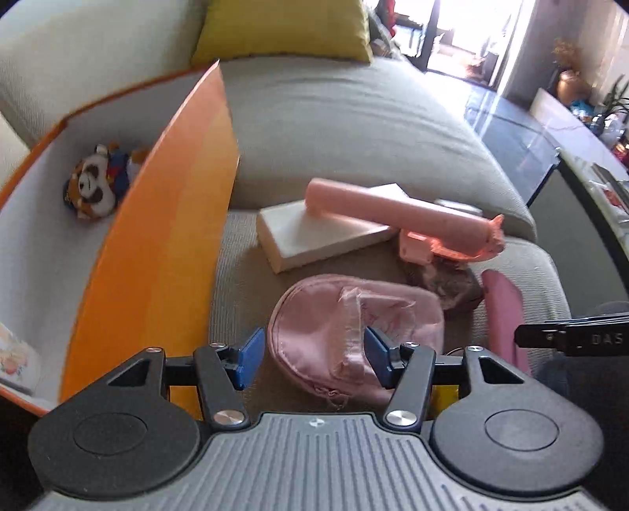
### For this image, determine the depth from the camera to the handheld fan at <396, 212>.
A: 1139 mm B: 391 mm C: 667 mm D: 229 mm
D

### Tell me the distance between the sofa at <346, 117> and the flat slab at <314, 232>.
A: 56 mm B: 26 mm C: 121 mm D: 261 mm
D

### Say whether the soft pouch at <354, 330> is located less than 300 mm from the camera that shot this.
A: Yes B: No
A

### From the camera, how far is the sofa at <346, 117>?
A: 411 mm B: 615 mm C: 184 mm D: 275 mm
A

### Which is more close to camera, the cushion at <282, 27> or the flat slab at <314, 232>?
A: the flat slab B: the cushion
A

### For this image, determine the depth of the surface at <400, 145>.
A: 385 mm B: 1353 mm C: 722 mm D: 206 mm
A

